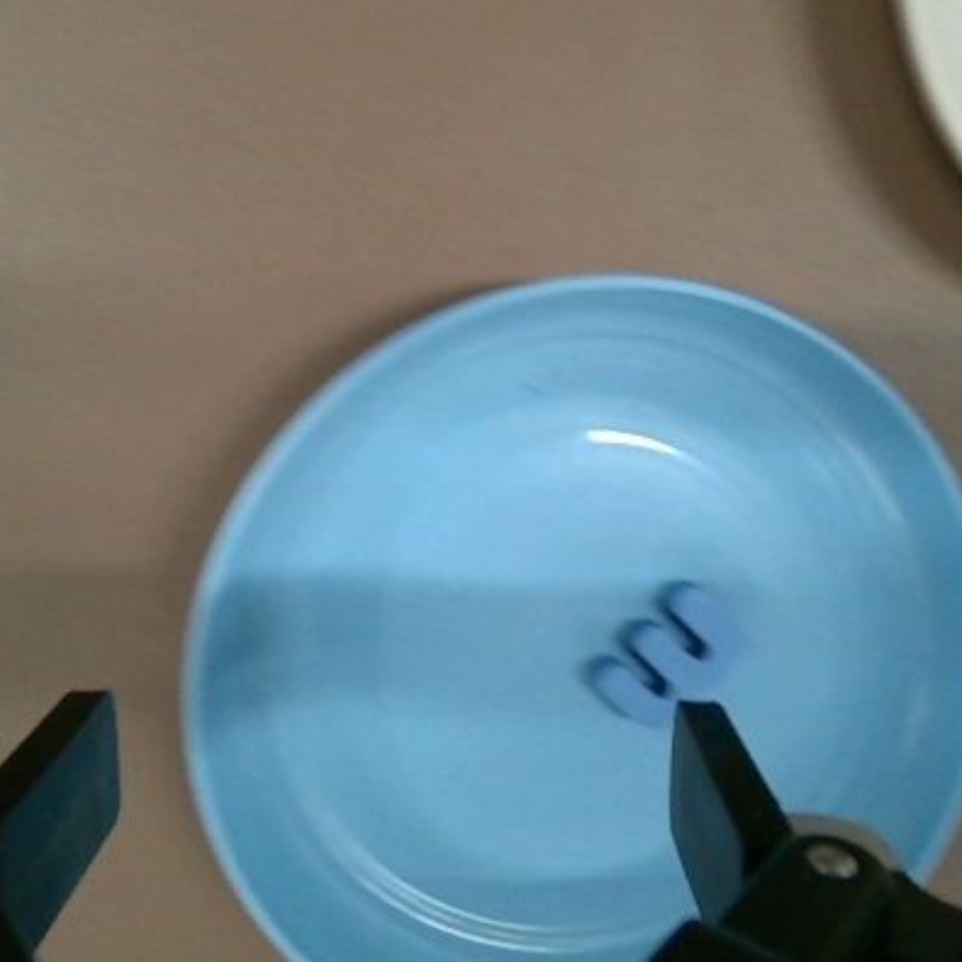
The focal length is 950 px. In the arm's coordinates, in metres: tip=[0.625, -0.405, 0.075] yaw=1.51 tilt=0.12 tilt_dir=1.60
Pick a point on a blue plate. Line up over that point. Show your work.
Blue plate: at (424, 790)
Where the gripper would land: (379, 612)
Error right in the image ≈ 0.011 m
Error up in the image ≈ -0.047 m
Image right, in the arm's axes = (cos(yaw), sin(yaw)) = (cos(1.51), sin(1.51)) = (0.061, 0.998)
Image up, in the arm's axes = (-sin(yaw), cos(yaw)) = (-0.998, 0.061)
Move = error right × image right + error up × image up = 0.011 × (0.061, 0.998) + (-0.047) × (-0.998, 0.061) = (0.048, 0.008) m
Goal = tip + move = (0.625, -0.405) + (0.048, 0.008) = (0.673, -0.397) m
Distance to move = √(0.048² + 0.008²) = 0.049 m
Lined up to begin with (within 0.02 m)? 0.049 ≥ 0.02, so no
